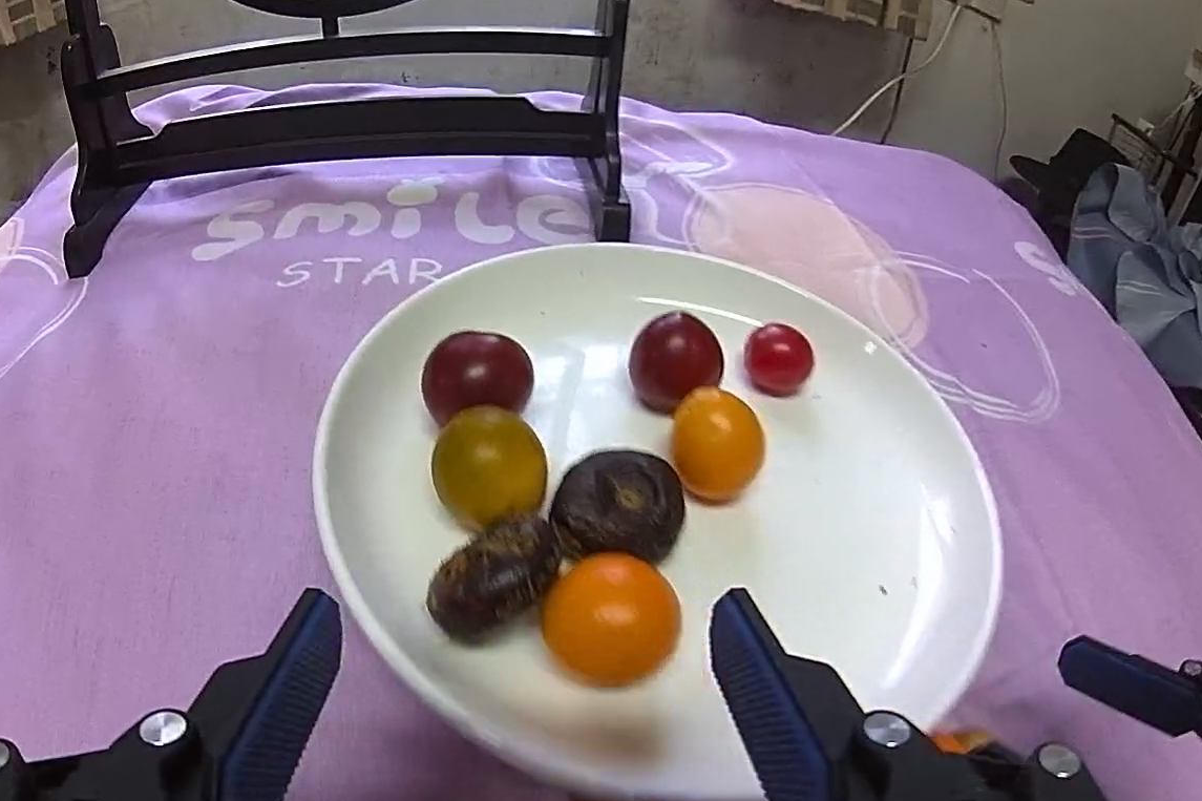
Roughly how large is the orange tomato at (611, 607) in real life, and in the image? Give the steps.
Real size ~ 3.7 cm
Opposite edges: (611, 553), (611, 688)
Size in pixels = 688 - 553 = 135 px
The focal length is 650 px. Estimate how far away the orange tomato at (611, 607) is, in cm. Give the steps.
Distance from the camera = focal length * real size / size in pixels = 650 * 3.7 / 135 = 17.8 cm
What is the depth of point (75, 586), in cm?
19.2
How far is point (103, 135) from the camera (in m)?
0.332
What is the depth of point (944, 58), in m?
0.821
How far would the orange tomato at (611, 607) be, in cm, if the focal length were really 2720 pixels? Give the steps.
Distance from the camera = focal length * real size / size in pixels = 2720 * 3.7 / 135 = 74.5 cm
